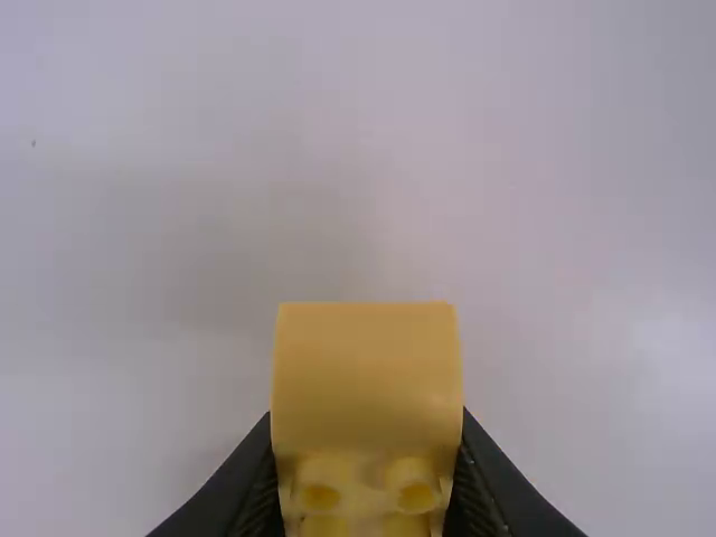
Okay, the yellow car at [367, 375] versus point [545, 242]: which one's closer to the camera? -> That would be the yellow car at [367, 375].
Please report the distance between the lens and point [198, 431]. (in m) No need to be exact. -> I'd estimate 0.15 meters.
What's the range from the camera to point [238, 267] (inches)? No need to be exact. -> 6 inches or so.
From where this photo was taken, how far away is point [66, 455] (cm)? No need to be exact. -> Looks like 15 centimeters.
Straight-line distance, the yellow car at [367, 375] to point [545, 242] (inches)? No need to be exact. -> 4 inches
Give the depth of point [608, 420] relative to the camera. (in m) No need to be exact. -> Its depth is about 0.17 meters.
